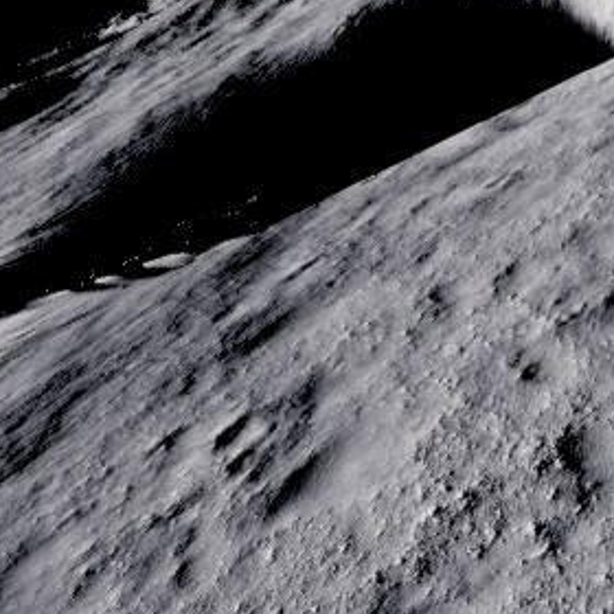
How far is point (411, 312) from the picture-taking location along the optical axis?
9.62 metres

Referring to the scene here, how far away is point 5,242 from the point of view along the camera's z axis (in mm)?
84857

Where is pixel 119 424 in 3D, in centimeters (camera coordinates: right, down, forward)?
(-273, 182, 1134)

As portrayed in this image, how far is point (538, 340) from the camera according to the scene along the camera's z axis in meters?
7.52

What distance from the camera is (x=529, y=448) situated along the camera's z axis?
20.3ft

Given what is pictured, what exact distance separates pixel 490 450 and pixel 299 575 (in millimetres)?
2108

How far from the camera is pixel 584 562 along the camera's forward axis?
16.0 ft

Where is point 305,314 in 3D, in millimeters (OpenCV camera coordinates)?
(68, 149, 11345)

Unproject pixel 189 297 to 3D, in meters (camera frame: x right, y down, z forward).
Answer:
(-2.23, -0.15, 15.02)

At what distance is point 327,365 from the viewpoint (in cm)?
957

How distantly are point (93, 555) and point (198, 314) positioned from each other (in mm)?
5946

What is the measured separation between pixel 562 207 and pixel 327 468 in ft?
17.6

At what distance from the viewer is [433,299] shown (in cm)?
962

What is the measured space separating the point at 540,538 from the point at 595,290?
140 inches

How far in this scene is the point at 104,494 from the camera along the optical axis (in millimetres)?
9683

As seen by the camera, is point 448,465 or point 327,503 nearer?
point 448,465

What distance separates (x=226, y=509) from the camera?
26.0ft

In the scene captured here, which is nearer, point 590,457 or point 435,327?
point 590,457

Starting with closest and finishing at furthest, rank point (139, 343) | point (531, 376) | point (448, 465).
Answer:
point (448, 465) → point (531, 376) → point (139, 343)

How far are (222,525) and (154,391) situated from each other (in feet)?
14.4

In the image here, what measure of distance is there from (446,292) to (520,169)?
3780 mm

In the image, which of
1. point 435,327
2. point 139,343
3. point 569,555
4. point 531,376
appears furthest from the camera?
point 139,343
